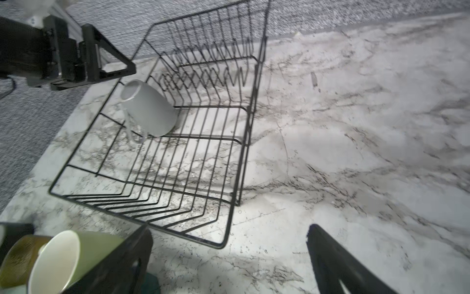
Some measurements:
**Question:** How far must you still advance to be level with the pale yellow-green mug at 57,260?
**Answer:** The pale yellow-green mug at 57,260: 8.6 cm.

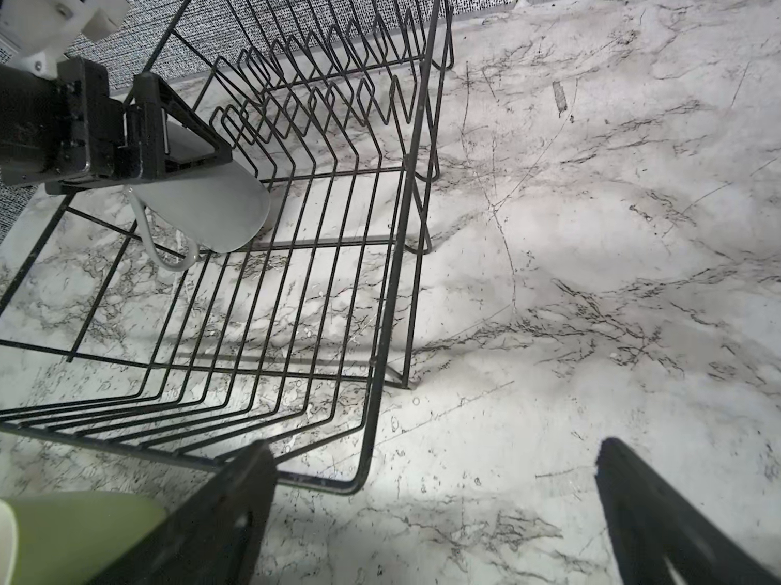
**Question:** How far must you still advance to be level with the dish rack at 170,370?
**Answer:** The dish rack at 170,370: 20.4 cm.

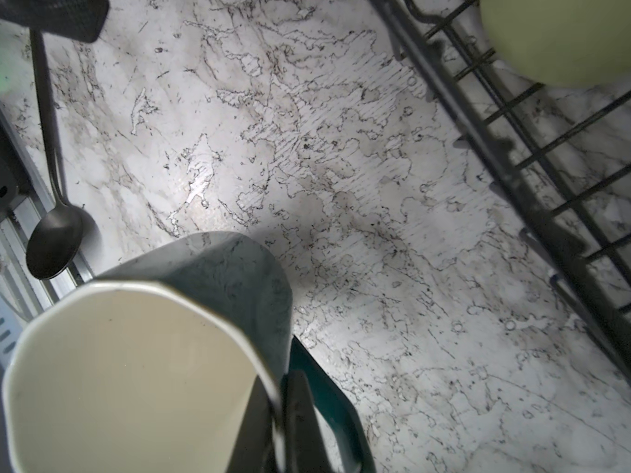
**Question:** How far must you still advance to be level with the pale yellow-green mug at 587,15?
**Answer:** The pale yellow-green mug at 587,15: 6.2 cm.

